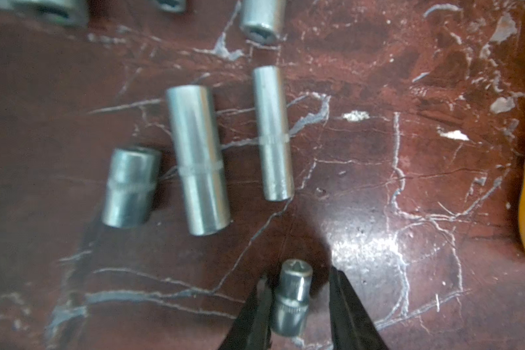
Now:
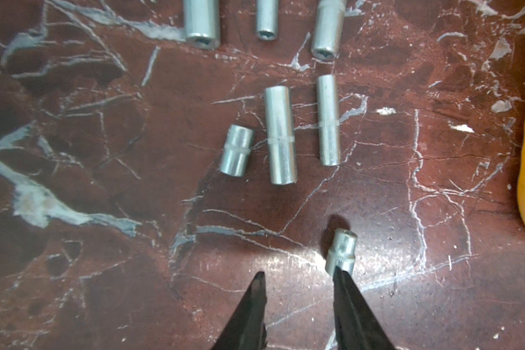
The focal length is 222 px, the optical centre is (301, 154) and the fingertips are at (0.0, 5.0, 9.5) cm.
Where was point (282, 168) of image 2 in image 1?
[203, 211]
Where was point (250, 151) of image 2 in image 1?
[155, 184]
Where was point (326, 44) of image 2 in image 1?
[261, 18]
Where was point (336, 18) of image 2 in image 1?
out of view
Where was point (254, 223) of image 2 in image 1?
[174, 281]
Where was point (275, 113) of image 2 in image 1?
[186, 129]
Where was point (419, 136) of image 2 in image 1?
[400, 148]
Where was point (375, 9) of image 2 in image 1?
out of view
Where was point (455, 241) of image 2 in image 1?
[443, 276]
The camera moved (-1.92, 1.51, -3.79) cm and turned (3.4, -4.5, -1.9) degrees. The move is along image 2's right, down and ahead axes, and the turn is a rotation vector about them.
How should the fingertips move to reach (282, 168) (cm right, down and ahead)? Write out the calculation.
Same point in image 1: (203, 211)
Lens distortion: small
Without the rotation = (203, 211) rotated by (-3.4, 4.5, 1.9) degrees = (220, 220)
Shift in x = 220 - 282 = -62 px
Pixels from centre = 220 - 301 = -81 px
Depth = (focal length · move right - pixels from centre · move ahead) / shift = (222 · (-1.92) - (-81) · (-3.79)) / (-62) = (-426.24 - 306.99) / (-62) = -733.23 / (-62) = 11.8 cm
Right of the camera = (x - centre x) · depth / focal length = (282 - 301) · 11.8 / 222 = -1.0 cm
Down from the camera = (y - centre y) · depth / focal length = (168 - 154) · 11.8 / 222 = 0.7 cm
Offset = (right, down, depth) - fingertips = (-1.0, 0.7, 11.8) - (0.0, 5.0, 9.5) = (-1.0, -4.3, 2.3) cm
Between the fingers? no
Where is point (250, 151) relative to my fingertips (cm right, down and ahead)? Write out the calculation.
Same point in image 1: (155, 184)
Lens distortion: small
Without the rotation = (155, 184) rotated by (-3.4, 4.5, 1.9) degrees = (177, 191)
Shift in x = 177 - 250 = -73 px
Pixels from centre = 177 - 301 = -124 px
Depth = (focal length · move right - pixels from centre · move ahead) / shift = (222 · (-1.92) - (-124) · (-3.79)) / (-73) = (-426.24 - 469.96) / (-73) = -896.2 / (-73) = 12.3 cm
Right of the camera = (x - centre x) · depth / focal length = (250 - 301) · 12.3 / 222 = -2.8 cm
Down from the camera = (y - centre y) · depth / focal length = (151 - 154) · 12.3 / 222 = -0.2 cm
Offset = (right, down, depth) - fingertips = (-2.8, -0.2, 12.3) - (0.0, 5.0, 9.5) = (-2.8, -5.2, 2.8) cm
Between the fingers? no
